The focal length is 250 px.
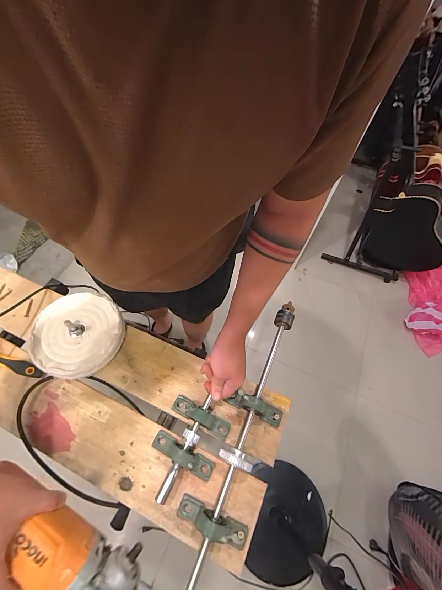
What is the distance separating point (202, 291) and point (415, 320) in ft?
4.60

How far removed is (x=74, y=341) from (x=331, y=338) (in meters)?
1.41

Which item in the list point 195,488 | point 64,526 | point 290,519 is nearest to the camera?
point 64,526

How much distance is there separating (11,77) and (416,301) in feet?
6.33

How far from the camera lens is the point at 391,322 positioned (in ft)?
4.91

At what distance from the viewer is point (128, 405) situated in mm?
529

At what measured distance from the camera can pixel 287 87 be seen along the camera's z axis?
178mm

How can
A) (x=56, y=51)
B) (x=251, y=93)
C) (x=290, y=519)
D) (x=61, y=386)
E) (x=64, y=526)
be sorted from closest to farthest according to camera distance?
(x=56, y=51) → (x=251, y=93) → (x=64, y=526) → (x=61, y=386) → (x=290, y=519)

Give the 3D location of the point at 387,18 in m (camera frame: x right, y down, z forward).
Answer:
(0.105, -0.175, 0.160)

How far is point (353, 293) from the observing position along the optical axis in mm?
1635

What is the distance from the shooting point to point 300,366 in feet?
4.86

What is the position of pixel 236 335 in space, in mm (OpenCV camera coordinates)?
(29, 75, 473)

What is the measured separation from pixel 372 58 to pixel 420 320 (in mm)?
1670

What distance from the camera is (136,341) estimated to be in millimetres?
590

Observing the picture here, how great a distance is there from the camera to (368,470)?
111.6cm

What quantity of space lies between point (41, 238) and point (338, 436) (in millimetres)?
2090

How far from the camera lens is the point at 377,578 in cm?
94.8

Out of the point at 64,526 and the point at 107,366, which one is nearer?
the point at 64,526

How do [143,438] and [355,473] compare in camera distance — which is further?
[355,473]

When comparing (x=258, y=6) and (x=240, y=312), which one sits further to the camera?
(x=240, y=312)

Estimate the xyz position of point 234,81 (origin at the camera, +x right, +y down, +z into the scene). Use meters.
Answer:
(0.009, -0.146, 0.173)

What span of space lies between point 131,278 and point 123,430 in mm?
317

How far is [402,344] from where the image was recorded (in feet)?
4.85
